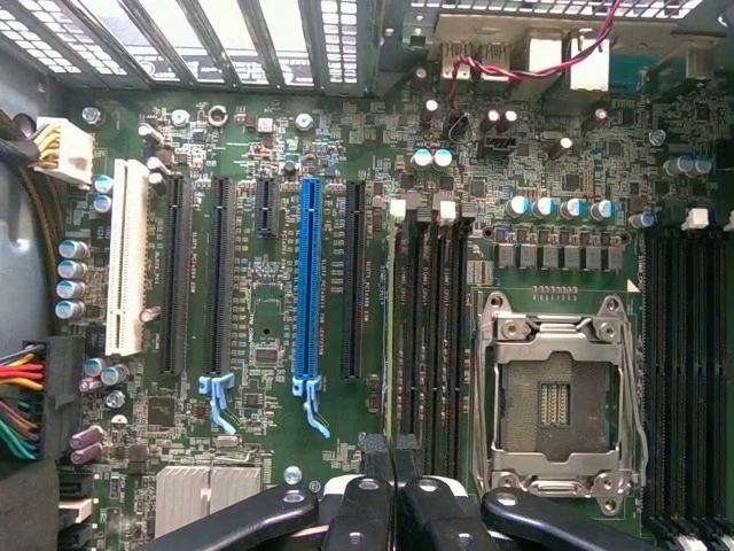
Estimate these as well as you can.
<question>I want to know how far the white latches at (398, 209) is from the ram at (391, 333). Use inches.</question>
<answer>Roughly 2.3 in in a straight line.</answer>
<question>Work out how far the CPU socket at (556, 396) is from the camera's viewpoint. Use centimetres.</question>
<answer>It's roughly 21.2 cm from the lens.</answer>
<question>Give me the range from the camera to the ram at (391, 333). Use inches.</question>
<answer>I'd estimate 8.3 in.</answer>
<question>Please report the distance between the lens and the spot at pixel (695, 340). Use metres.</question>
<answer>Roughly 0.214 m from the viewpoint.</answer>
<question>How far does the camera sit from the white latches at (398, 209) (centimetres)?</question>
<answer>I'd estimate 19.7 cm.</answer>
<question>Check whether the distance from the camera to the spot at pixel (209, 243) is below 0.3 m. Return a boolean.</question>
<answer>true</answer>
